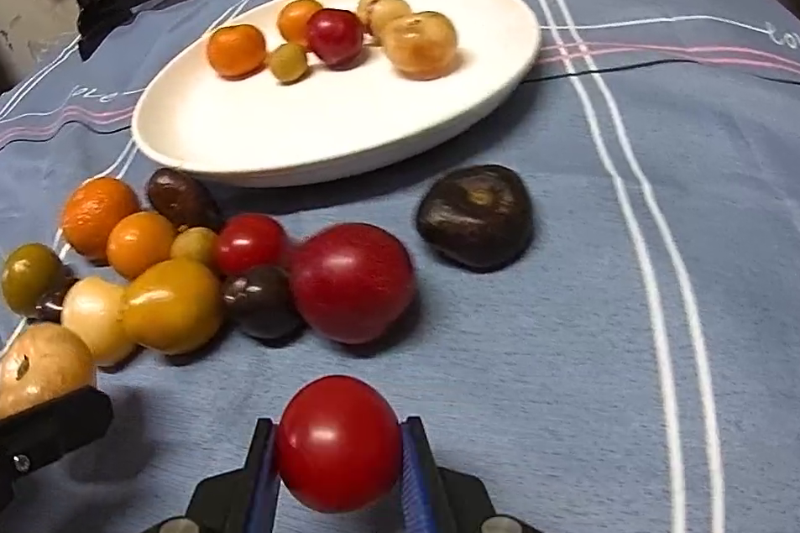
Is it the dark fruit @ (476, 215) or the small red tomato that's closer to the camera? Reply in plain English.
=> In the comparison between the dark fruit @ (476, 215) and the small red tomato, the closer to the camera is the small red tomato.
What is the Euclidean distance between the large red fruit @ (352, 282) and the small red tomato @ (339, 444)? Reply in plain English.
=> The straight-line distance between the large red fruit @ (352, 282) and the small red tomato is 0.07 m.
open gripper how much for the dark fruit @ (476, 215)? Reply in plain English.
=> The dark fruit @ (476, 215) measures 0.05 m across.
